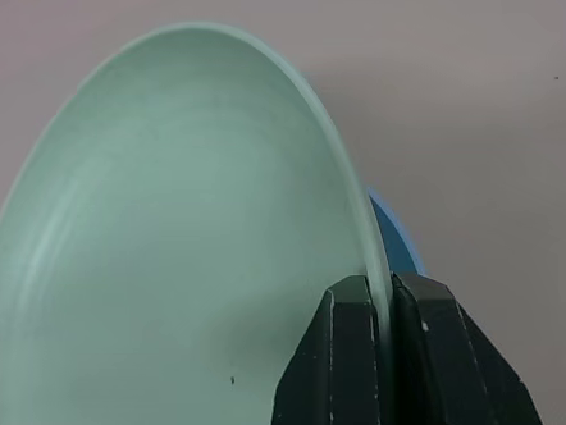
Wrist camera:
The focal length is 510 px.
i need the depth for the green plate at pixel 155,288
Report lengths in cm. No need to be exact. Write numbers in words.
Answer: sixteen centimetres
i need the depth for the spot at pixel 103,263
Report lengths in cm. No need to be exact. Write numbers in words.
Answer: nineteen centimetres
i need the depth for the spot at pixel 131,186
Report lengths in cm. No need to be exact. Write numbers in words.
Answer: eighteen centimetres
